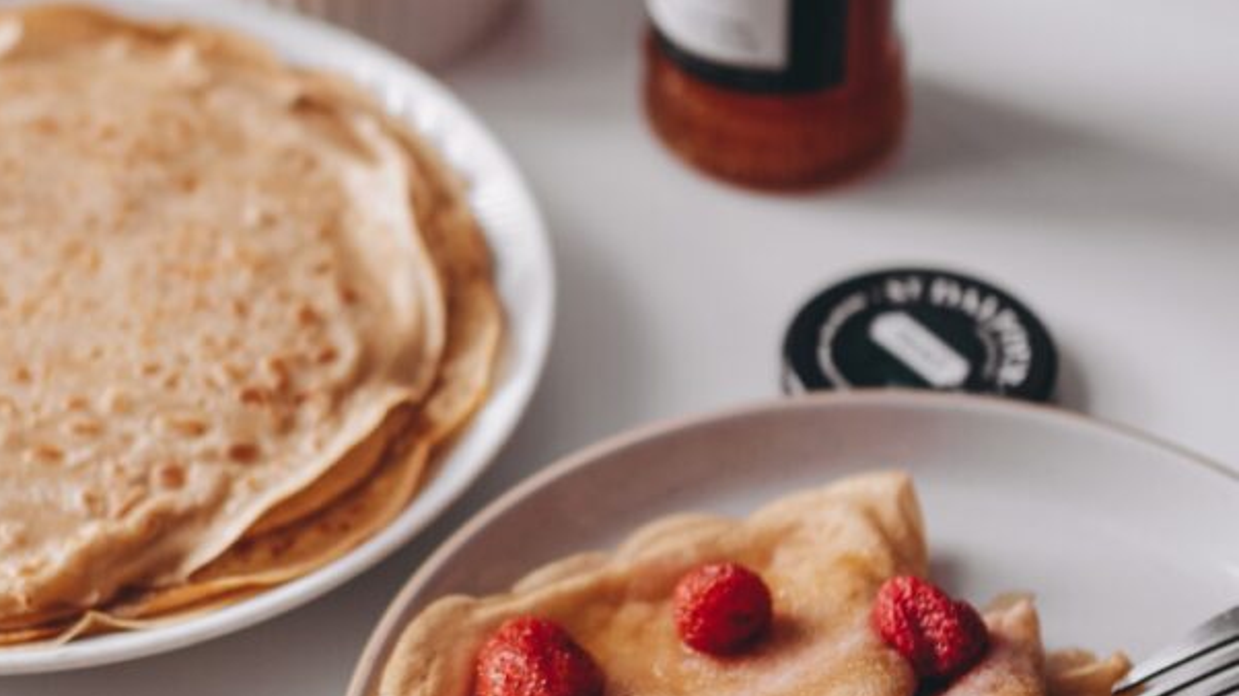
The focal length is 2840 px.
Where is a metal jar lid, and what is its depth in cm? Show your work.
Position in the image: (918, 336)
Endpoints: (789, 332), (1054, 346)
Size in the image = √((1054 - 789)² + (346 - 332)²) = 265 px
Physical size ≈ 6.3 cm
Depth = focal length · physical size / size in the image = 2840 · 6.3 / 265 = 67.5 cm
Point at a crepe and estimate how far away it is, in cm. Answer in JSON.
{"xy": [680, 692], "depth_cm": 56.2}
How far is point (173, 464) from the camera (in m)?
0.629
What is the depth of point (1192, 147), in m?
0.746
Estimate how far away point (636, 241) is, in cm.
73.1
